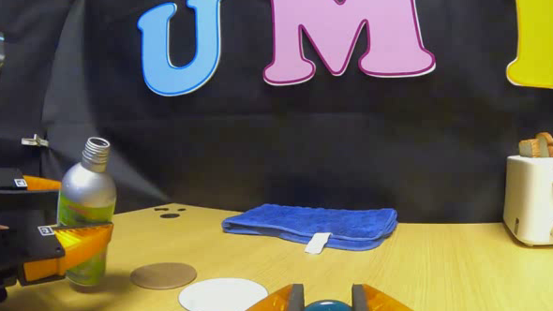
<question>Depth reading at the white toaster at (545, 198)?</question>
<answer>11.6 inches</answer>
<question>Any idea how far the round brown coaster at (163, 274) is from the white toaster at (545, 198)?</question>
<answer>22.2 inches</answer>
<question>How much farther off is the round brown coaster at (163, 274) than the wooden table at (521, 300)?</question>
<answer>6.9 inches</answer>
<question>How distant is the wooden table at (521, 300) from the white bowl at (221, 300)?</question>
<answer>12.2 inches</answer>
